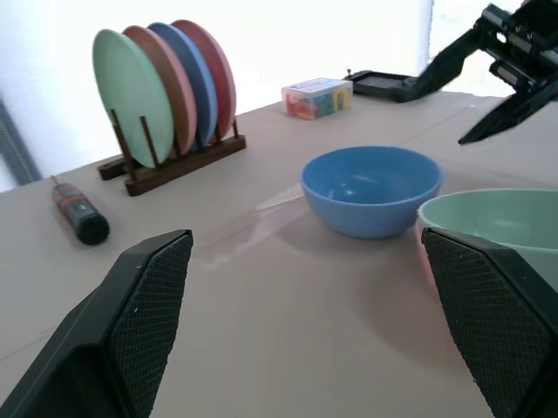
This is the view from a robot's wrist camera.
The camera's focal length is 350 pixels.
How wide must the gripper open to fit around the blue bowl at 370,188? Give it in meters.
0.116
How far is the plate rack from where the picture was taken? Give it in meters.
0.514
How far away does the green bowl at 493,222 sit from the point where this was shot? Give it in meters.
0.277
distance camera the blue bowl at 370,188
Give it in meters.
0.380
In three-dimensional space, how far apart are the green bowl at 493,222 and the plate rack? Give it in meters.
0.419
